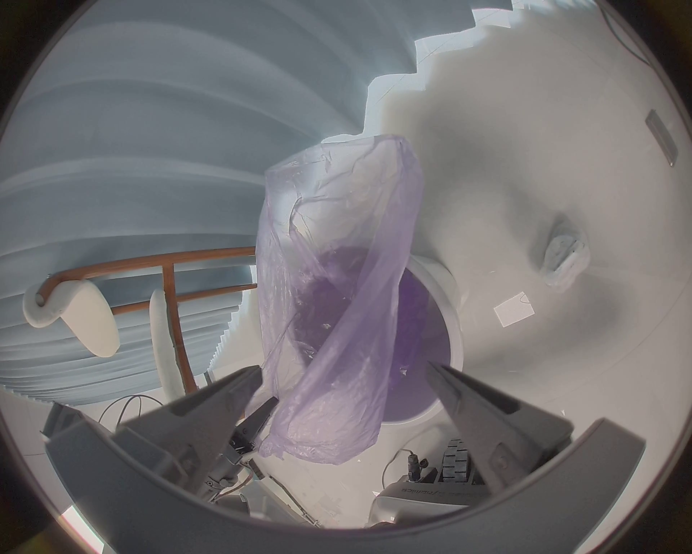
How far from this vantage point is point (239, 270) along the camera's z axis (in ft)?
2.336

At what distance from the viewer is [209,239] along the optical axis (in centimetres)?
43.2

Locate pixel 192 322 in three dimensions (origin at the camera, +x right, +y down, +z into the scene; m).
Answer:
(-0.787, 0.232, 0.781)

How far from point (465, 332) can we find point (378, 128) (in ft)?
1.630

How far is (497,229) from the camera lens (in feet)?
0.877

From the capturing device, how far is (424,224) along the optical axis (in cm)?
35.2

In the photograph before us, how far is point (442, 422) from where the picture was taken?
1.146 ft

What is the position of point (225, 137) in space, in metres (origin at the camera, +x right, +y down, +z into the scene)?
(-0.232, -0.270, 0.268)

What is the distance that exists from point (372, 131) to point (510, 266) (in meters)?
0.426

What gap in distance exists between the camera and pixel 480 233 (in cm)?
28.8

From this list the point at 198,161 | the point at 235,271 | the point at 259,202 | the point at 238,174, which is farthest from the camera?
the point at 235,271

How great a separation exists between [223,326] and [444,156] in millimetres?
1376

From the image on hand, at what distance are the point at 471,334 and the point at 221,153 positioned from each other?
0.604 metres

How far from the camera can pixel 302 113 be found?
329mm

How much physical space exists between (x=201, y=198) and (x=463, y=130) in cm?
59.9

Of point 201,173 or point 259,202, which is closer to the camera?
point 201,173

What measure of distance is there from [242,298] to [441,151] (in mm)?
1005

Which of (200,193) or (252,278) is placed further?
(252,278)

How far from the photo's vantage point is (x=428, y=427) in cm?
37.1

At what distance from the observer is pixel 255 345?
2.969 ft

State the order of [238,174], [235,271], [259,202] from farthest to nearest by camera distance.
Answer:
[235,271]
[259,202]
[238,174]

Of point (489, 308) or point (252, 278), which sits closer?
point (489, 308)

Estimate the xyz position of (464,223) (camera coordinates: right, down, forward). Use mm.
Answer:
(222, -101, 304)
